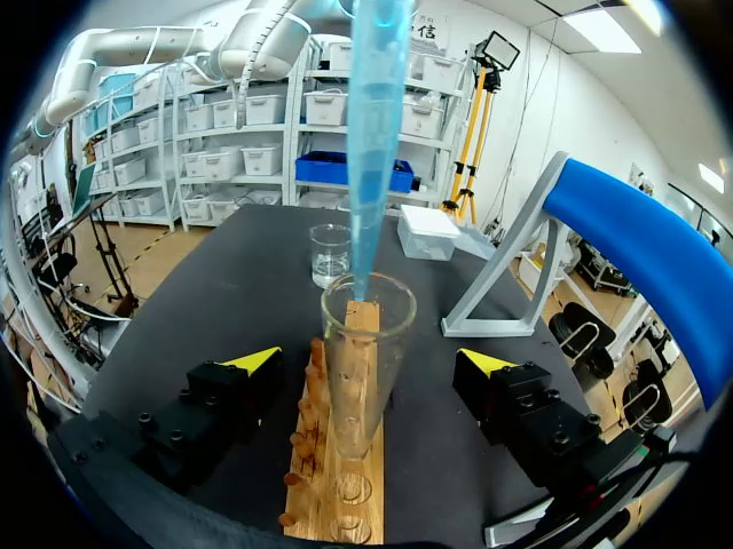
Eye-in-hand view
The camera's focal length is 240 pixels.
camera to pixel column 443, row 81 distance pls
Report lengths in centimeters. About 124.5 cm.
Which is nearer to the camera, would you say: pixel column 323, row 405 or pixel column 414, row 370? Pixel column 323, row 405.
Of the two, pixel column 314, row 183 and pixel column 513, row 291, which is closest to the camera? Pixel column 513, row 291.
Can you see whether pixel column 491, row 224 or pixel column 210, row 321 is farther from the camera? Pixel column 491, row 224.
Quick check: how far is pixel column 323, row 405 from pixel column 414, row 370? Report lengths in centimeters. About 11.8 cm.
